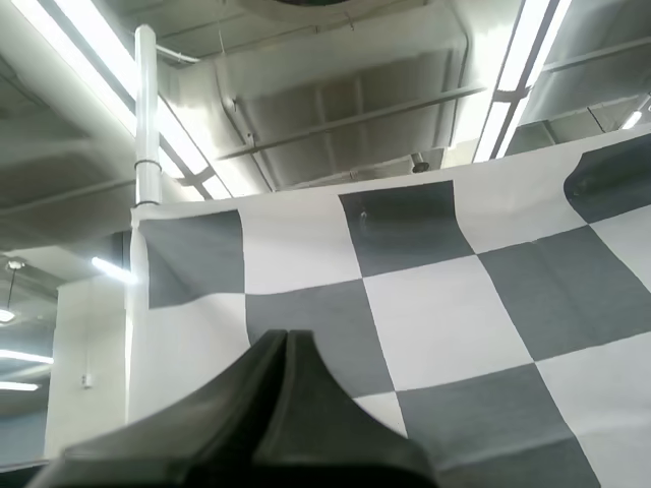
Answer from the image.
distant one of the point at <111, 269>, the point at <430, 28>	The point at <111, 269>.
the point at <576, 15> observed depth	2.04 metres.
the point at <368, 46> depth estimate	2.19 metres.
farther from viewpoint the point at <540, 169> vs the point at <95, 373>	The point at <95, 373>.
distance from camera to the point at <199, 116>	2.29 metres.
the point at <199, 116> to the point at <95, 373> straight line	3.22 metres.
